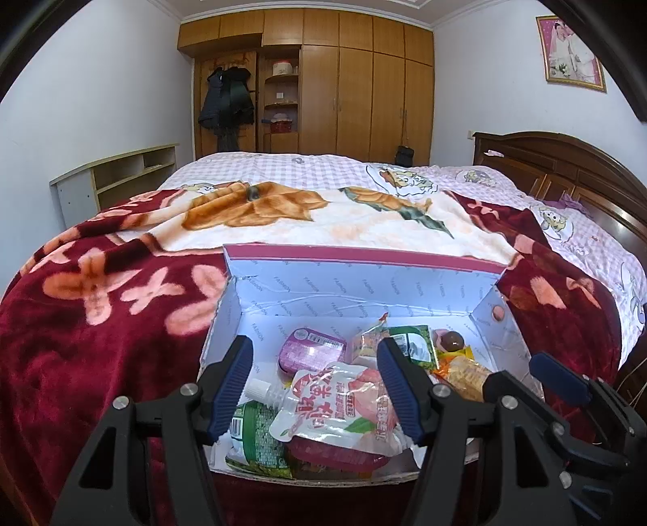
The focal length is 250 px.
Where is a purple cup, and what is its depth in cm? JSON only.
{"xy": [311, 354], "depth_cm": 20.0}
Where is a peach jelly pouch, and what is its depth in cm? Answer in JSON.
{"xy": [344, 409], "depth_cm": 13.4}
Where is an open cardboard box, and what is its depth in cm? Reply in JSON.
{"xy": [364, 300], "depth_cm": 24.4}
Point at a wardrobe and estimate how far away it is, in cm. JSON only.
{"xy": [344, 89], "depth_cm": 216.3}
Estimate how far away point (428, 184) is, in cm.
82.3
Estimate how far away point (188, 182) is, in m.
0.756
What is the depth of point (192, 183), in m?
0.747
